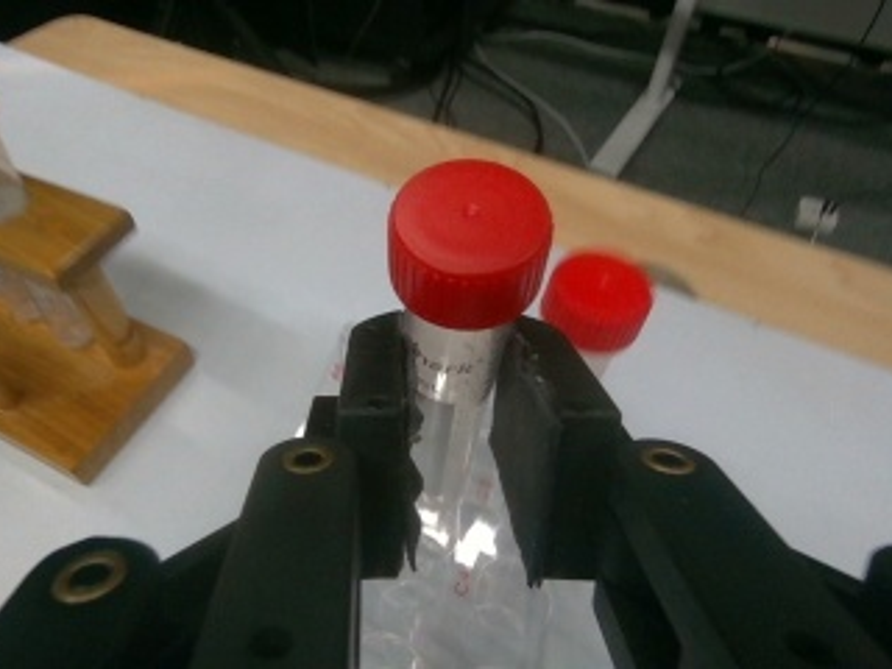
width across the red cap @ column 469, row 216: 1.7 centimetres
